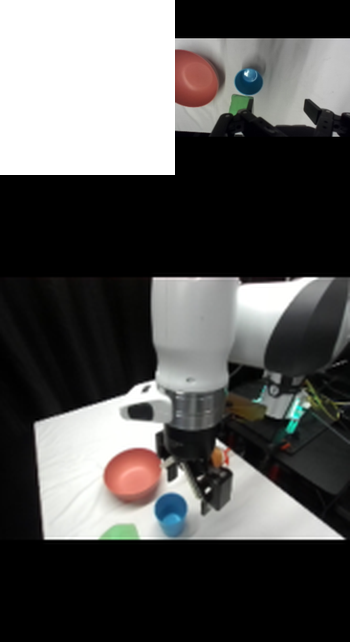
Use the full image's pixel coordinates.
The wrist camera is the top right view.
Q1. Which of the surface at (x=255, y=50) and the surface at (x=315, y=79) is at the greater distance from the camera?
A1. surface at (x=315, y=79)

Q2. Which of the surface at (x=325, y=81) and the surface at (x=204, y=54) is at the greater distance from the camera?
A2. surface at (x=325, y=81)

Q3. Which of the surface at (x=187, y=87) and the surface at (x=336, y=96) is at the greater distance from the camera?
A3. surface at (x=336, y=96)

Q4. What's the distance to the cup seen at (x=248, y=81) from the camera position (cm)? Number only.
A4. 34.1

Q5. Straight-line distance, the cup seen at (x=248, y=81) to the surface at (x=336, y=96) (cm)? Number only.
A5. 36.3

